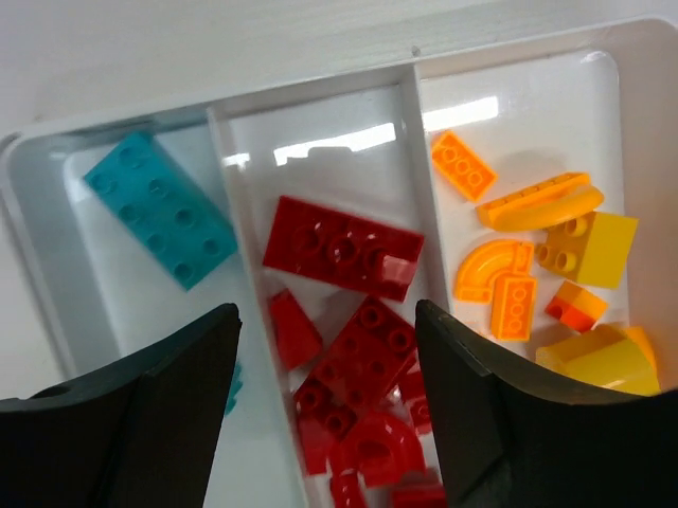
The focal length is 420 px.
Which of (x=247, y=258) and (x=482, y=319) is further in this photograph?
(x=482, y=319)

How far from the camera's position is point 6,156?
15.1 cm

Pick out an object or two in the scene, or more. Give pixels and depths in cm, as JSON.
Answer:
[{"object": "teal brick", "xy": [159, 206], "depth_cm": 17.3}]

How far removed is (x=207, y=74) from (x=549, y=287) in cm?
19.3

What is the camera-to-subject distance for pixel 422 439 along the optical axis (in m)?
0.22

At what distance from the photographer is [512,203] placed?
0.612ft

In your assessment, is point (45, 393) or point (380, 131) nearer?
point (45, 393)

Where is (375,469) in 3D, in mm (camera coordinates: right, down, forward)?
(17, 105, 205)

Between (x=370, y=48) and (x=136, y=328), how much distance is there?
174 mm

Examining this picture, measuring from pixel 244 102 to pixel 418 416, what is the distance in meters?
0.16

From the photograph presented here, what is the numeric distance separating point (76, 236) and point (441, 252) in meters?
0.16

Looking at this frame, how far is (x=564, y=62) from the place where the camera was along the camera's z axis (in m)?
0.19

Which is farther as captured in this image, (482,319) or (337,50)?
(482,319)

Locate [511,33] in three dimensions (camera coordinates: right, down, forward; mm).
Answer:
(77, -102, 189)

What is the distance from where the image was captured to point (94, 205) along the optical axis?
0.630 ft

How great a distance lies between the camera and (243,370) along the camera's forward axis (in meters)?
0.21

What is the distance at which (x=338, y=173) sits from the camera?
0.19m

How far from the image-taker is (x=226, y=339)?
5.22 inches
